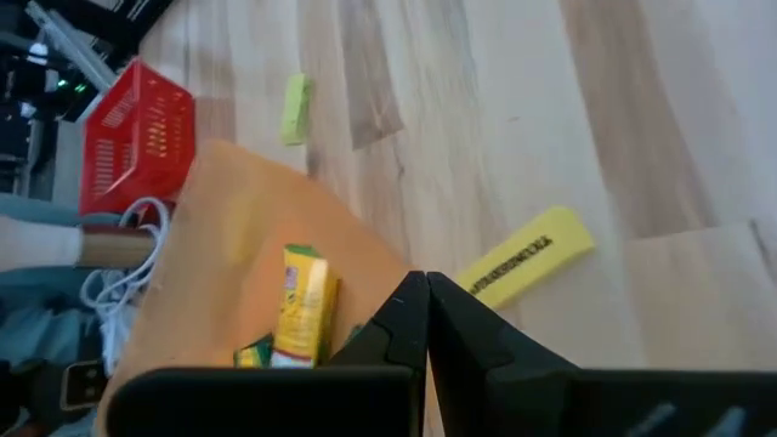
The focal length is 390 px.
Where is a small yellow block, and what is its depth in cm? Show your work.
Position in the image: (298, 86)
Edges: (292, 145), (299, 74)
Apparent span = √((299 - 292)² + (145 - 74)²) = 71 px
Physical span ≈ 5.2 cm
Distance = focal length × physical span / apparent span = 390 × 5.2 / 71 = 28.6 cm
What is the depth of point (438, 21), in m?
0.22
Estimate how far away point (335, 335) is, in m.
0.23
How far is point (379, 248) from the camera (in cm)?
22.6
